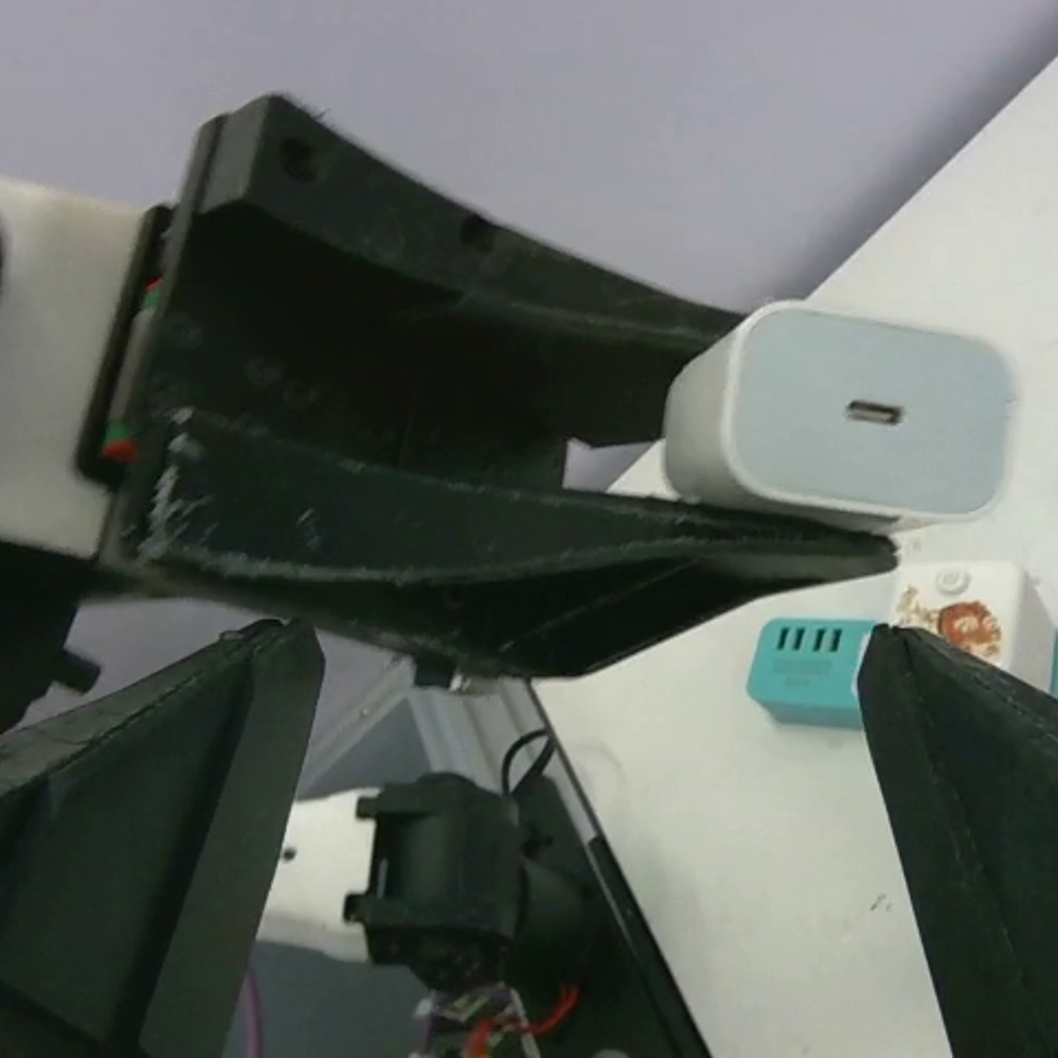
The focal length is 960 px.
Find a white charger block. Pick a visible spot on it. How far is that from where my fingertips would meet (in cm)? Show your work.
Where the fingertips would meet: at (586, 645), depth ≈ 14.9 cm
White charger block: at (836, 413), depth ≈ 13.1 cm
Forward = object depth - fingertip depth = 13.1 - 14.9 = -1.8 cm
Right of the fingertips ≈ 3.5 cm
Down from the fingertips ≈ -3.4 cm
Total distance = √(forward² + right² + down²) = √((-1.8)² + 3.5² + (-3.4)²) = 5.2 cm
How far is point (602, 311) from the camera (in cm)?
16.8
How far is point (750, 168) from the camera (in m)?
0.645
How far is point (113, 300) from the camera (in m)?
0.153
